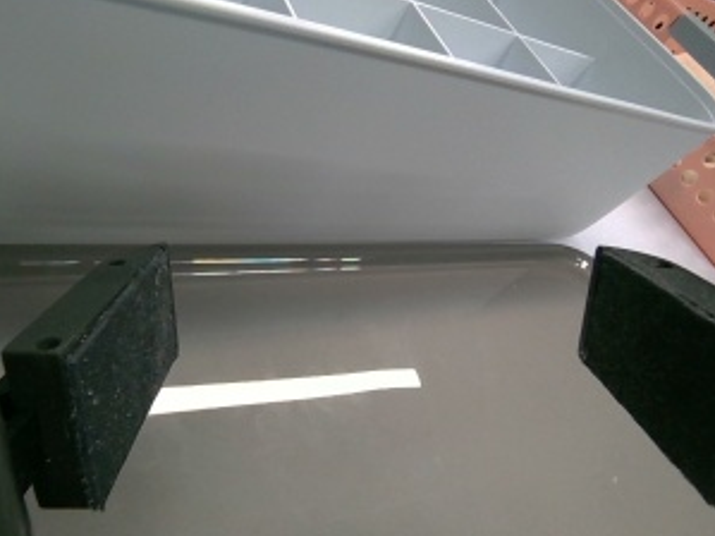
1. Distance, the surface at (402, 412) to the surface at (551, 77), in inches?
6.1 inches
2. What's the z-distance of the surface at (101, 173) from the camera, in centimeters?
10.8 centimeters
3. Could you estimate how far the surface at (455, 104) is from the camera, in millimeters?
130 millimeters
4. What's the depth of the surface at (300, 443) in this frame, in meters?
0.126 meters
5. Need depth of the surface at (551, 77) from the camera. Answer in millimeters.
218 millimeters
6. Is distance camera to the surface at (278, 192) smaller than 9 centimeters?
nope
